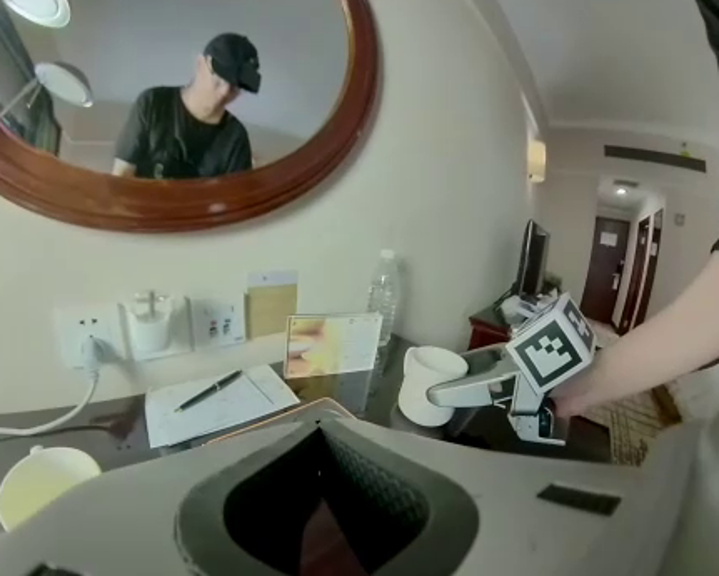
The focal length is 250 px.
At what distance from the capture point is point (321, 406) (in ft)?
1.049

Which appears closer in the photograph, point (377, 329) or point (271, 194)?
point (271, 194)

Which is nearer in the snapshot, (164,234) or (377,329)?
(164,234)

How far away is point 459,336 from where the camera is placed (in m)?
1.166

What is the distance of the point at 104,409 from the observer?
0.215m

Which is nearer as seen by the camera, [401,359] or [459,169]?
[401,359]

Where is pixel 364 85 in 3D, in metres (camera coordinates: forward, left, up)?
(0.442, -0.024, 0.414)

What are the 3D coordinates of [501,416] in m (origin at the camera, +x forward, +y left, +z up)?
(0.375, -0.241, -0.209)

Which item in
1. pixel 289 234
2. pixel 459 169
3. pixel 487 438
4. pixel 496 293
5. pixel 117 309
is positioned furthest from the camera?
pixel 496 293

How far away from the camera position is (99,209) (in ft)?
0.630

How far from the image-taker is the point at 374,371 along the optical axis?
1.552 ft

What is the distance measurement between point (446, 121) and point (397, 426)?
2.861 feet

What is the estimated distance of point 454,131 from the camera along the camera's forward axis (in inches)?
31.01

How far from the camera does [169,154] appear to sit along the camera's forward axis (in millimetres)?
246

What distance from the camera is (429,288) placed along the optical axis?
838 mm

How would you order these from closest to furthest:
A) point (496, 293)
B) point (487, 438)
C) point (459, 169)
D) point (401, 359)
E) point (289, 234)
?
point (487, 438), point (289, 234), point (401, 359), point (459, 169), point (496, 293)

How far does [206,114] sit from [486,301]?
149.1cm

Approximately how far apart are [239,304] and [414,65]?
2.523 feet

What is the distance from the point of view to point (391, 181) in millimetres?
592

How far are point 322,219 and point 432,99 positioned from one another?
567 mm

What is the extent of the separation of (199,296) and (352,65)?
1.741 feet

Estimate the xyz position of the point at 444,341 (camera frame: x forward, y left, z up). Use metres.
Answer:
(1.047, -0.361, -0.222)

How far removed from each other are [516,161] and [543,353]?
5.775 ft
